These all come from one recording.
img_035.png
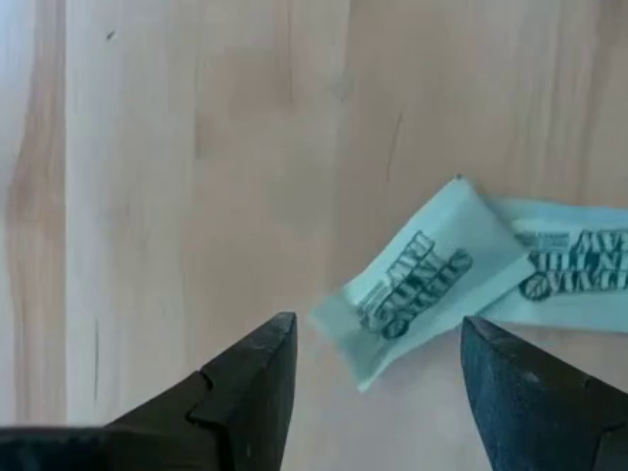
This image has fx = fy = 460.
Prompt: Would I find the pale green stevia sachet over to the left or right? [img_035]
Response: right

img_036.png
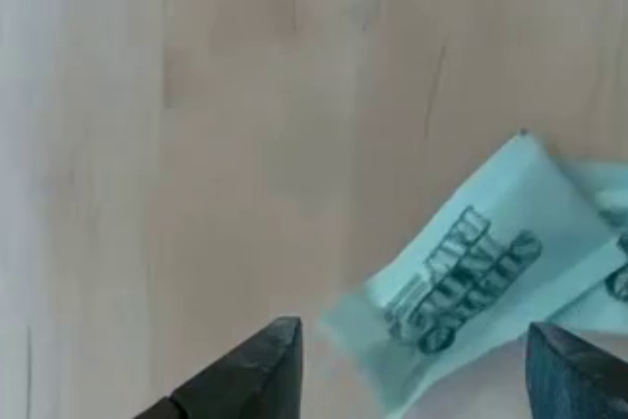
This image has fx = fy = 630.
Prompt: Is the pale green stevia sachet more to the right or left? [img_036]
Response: right

